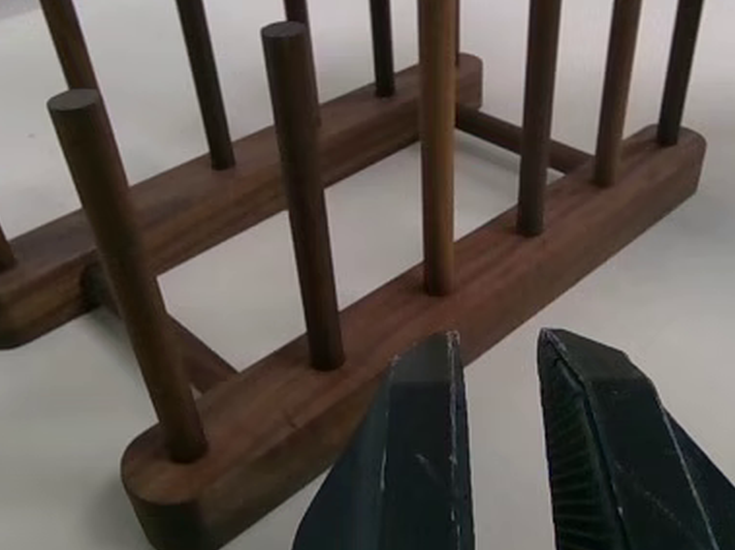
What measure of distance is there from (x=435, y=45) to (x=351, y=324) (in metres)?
0.070

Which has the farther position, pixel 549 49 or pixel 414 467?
pixel 549 49

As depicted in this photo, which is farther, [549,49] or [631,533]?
[549,49]

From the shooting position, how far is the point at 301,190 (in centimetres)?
15.2

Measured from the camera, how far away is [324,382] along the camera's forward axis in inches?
6.91

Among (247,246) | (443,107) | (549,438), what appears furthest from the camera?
(247,246)

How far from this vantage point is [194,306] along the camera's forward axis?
0.231 metres

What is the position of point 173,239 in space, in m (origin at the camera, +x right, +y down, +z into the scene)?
(-0.060, -0.011, 0.243)

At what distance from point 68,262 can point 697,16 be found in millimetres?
198

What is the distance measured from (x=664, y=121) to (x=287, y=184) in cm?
14.9

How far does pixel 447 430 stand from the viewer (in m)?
0.074

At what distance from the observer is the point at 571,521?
0.075 meters

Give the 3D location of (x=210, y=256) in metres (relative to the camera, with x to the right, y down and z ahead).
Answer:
(-0.050, -0.006, 0.249)

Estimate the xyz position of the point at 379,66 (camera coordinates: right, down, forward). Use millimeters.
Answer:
(5, -78, 290)

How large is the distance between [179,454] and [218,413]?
0.57 inches

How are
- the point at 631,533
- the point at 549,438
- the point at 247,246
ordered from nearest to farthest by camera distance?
1. the point at 631,533
2. the point at 549,438
3. the point at 247,246

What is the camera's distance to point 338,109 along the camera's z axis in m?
0.291

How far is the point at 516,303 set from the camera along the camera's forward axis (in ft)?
0.666

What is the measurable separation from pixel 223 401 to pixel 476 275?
0.073 m

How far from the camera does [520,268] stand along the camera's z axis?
8.01 inches

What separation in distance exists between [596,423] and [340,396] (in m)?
0.104

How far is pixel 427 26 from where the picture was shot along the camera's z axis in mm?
156

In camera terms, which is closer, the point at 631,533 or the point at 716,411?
the point at 631,533
